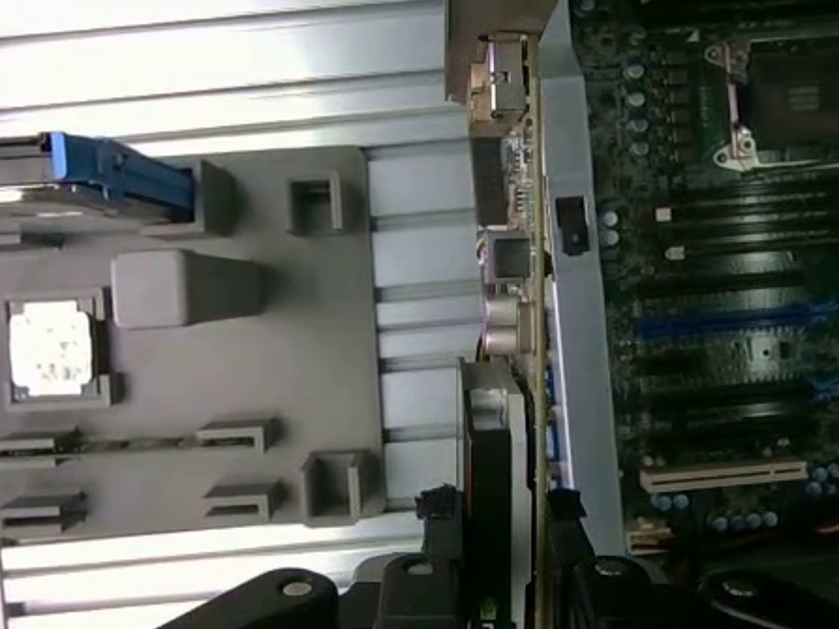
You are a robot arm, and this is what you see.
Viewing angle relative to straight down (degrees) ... 4
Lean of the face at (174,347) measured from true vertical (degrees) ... 88
